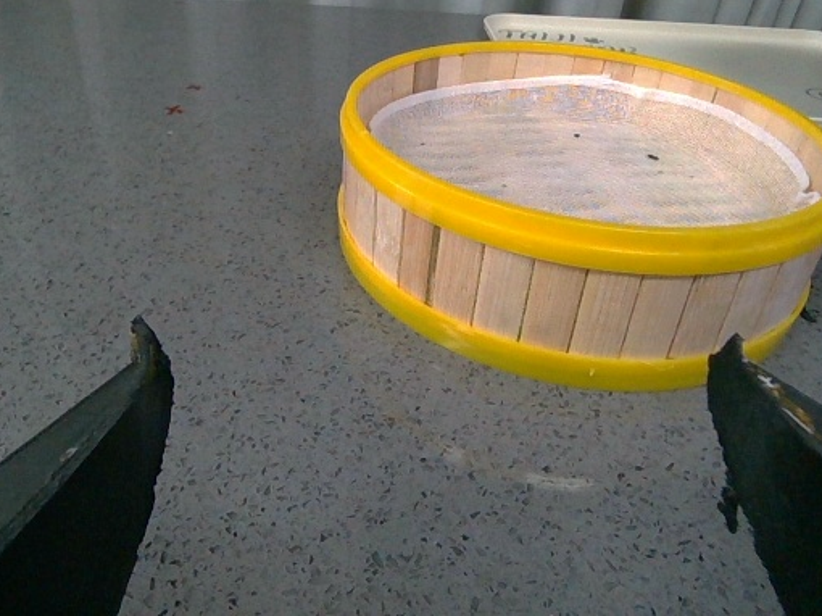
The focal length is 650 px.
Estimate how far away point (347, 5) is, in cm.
73.4
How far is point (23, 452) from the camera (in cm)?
7.4
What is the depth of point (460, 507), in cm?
19.0
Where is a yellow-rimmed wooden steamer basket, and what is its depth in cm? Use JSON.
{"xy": [543, 294], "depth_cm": 21.7}
